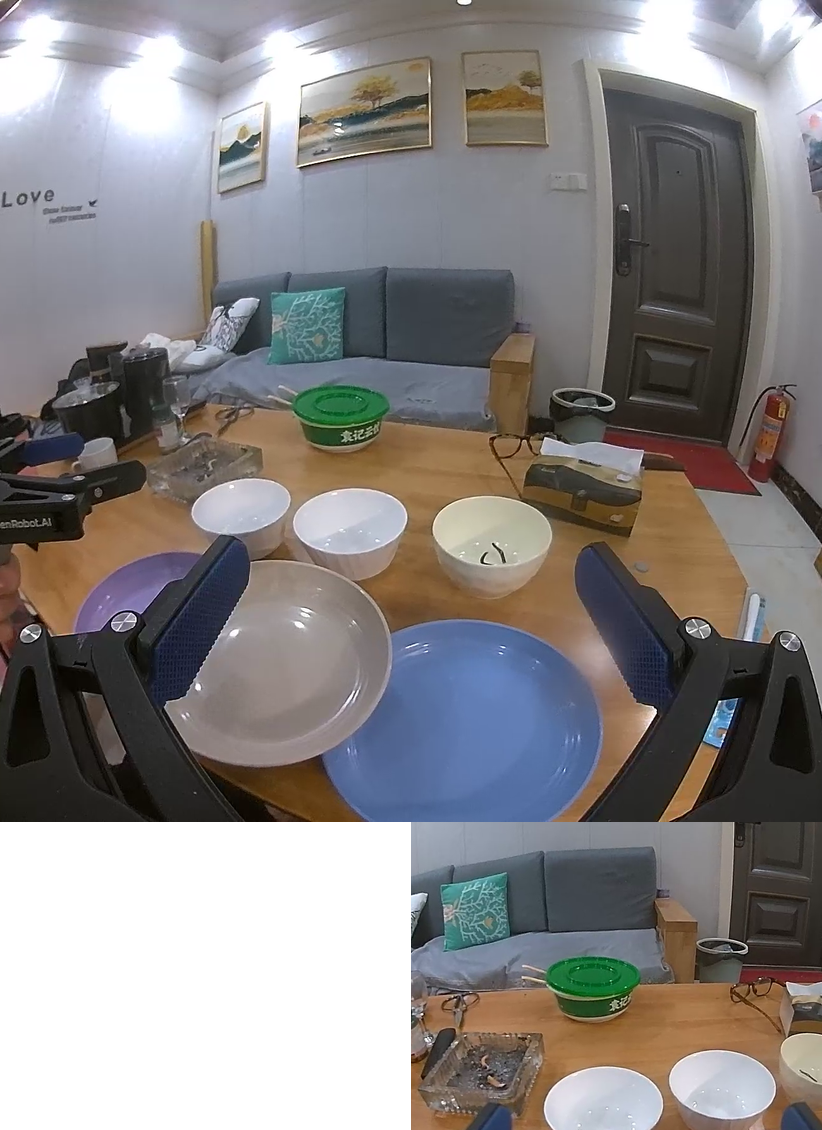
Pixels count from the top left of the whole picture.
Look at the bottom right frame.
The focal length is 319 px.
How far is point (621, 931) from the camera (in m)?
1.66
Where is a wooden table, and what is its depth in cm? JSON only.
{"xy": [663, 1034], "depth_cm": 54.3}
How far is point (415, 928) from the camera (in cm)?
155.5
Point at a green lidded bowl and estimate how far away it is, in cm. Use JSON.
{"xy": [593, 988], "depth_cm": 54.3}
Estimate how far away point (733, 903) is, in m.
2.00
